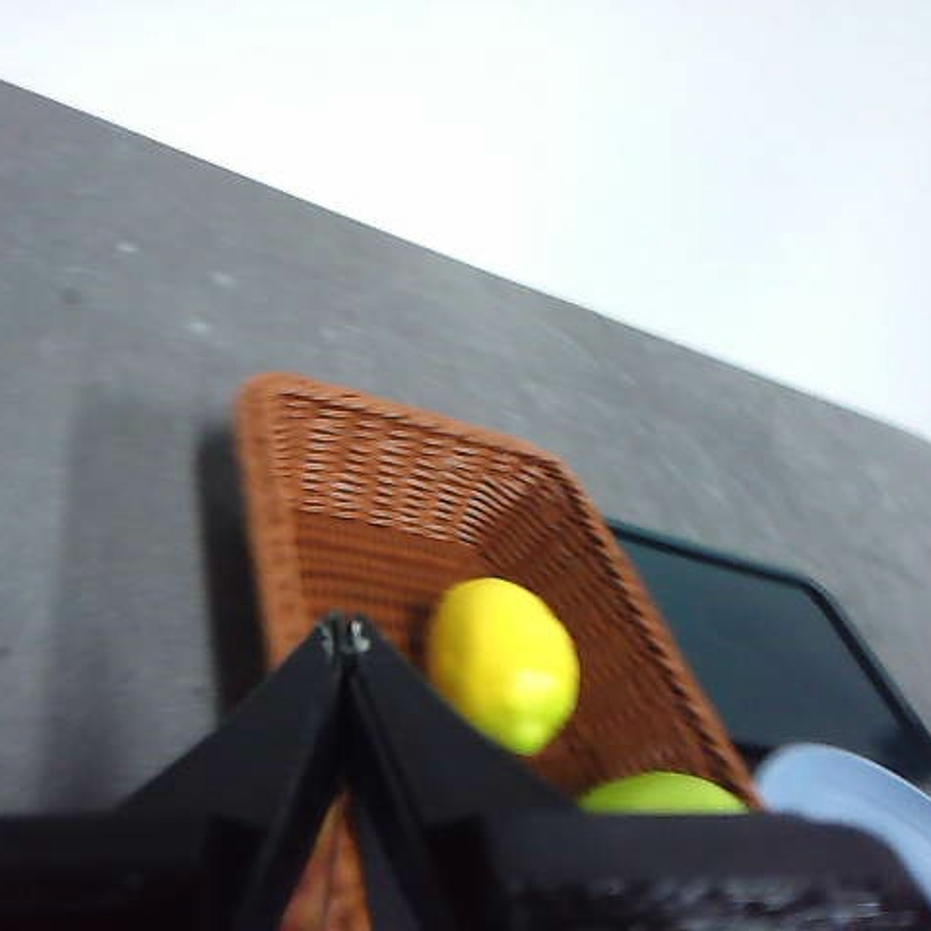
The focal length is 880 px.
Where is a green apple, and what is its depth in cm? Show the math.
Location: (660, 796)
Edges: (588, 793), (728, 793)
Span in the image = 728 - 588 = 140 px
True span ≈ 4.6 cm
Distance = focal length × true span / span in the image = 880 × 4.6 / 140 = 28.9 cm
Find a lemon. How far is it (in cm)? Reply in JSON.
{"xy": [503, 662], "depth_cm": 33.0}
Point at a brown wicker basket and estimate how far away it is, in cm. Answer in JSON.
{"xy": [377, 493], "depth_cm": 43.4}
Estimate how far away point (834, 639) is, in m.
0.583
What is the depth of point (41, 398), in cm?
41.2
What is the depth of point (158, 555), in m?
0.371
